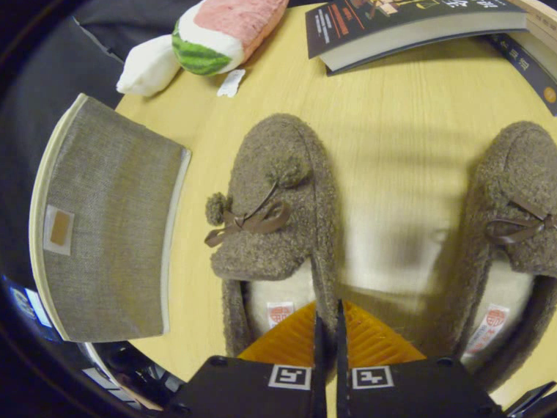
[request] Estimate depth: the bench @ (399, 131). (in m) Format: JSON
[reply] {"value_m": 0.18}
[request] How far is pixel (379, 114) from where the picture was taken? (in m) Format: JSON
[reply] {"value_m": 0.19}
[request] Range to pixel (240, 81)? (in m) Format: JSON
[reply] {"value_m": 0.29}
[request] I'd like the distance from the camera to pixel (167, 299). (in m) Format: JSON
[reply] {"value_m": 0.26}
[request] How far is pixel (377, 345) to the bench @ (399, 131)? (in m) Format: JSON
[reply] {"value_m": 0.19}
